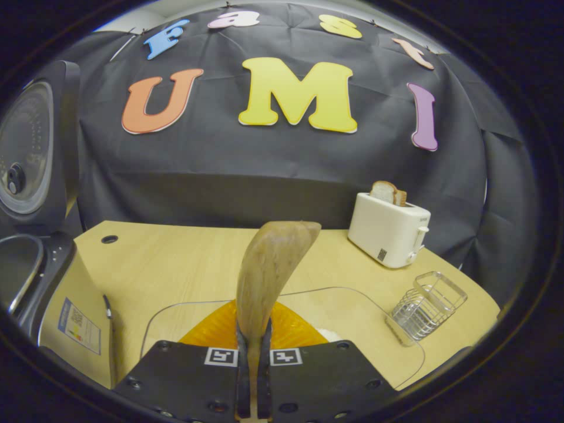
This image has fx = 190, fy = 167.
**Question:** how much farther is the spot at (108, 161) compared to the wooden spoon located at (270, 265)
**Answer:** by 42.0 cm

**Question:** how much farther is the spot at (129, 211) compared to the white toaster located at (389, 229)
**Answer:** by 16.9 cm

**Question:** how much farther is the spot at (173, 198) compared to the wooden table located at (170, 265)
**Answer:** by 25.2 cm

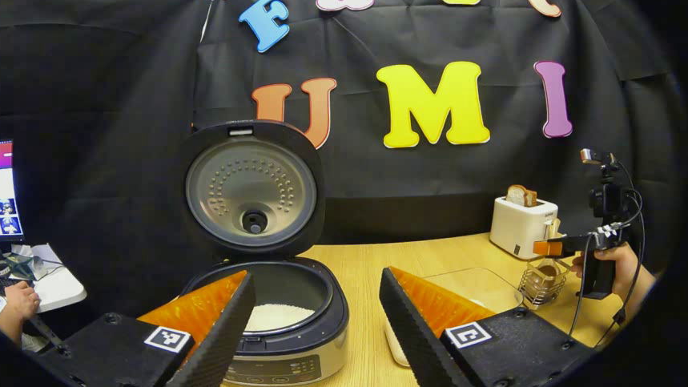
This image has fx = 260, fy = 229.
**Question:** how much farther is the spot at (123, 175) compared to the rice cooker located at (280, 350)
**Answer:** by 42.3 cm

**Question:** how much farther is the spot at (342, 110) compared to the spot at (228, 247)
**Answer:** by 42.5 cm

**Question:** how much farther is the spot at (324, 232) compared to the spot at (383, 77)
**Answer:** by 13.6 cm

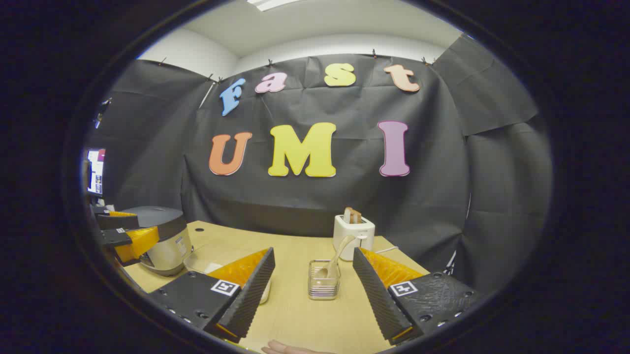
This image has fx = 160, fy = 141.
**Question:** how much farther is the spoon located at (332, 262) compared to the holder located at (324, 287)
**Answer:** by 5.0 cm

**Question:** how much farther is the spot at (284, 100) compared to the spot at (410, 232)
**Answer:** by 11.9 cm

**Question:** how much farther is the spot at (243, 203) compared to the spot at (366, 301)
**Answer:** by 56.9 cm

